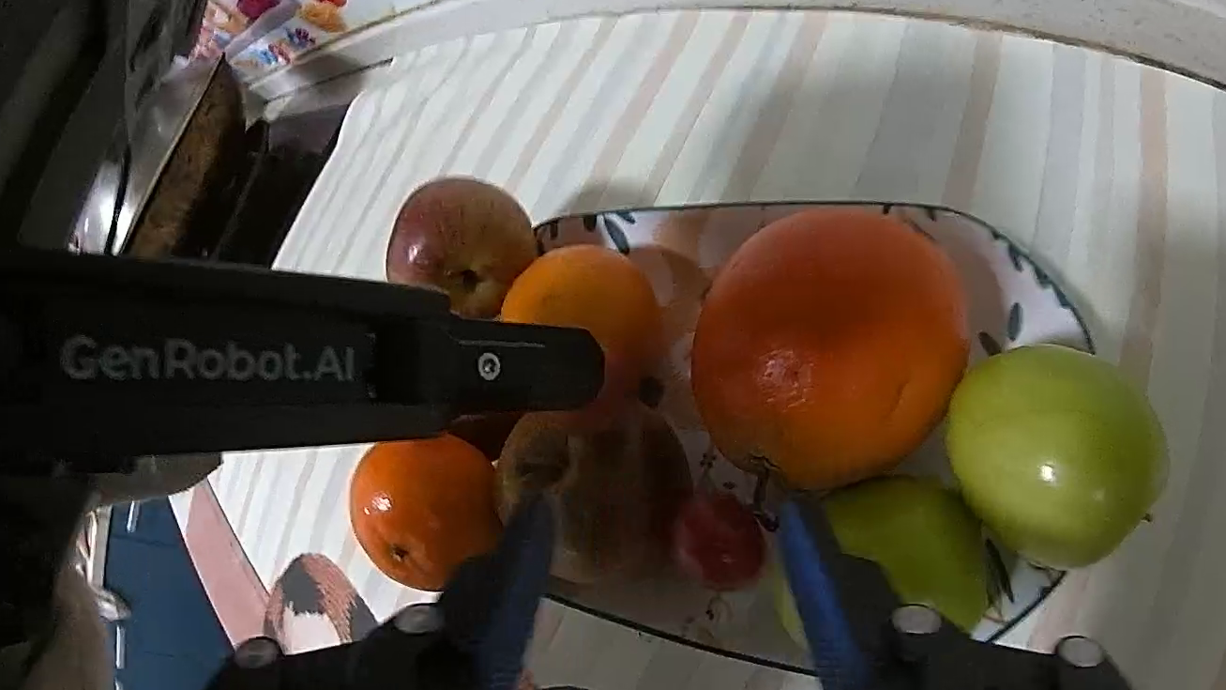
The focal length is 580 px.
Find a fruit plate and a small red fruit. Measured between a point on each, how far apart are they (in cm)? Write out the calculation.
Fruit plate: pixel (1015, 304), depth ≈ 16.3 cm
Small red fruit: pixel (718, 537), depth ≈ 17.1 cm
Difference in the image plane ≈ 12.1 cm
Depth difference = 17.1 − 16.3 = 0.8 cm
Total distance = √(difference in the image plane² + depth difference²) = √(12.1² + 0.8²) = 12.1 cm
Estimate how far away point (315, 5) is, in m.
0.440
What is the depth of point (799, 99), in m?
0.252
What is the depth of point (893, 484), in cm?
13.8
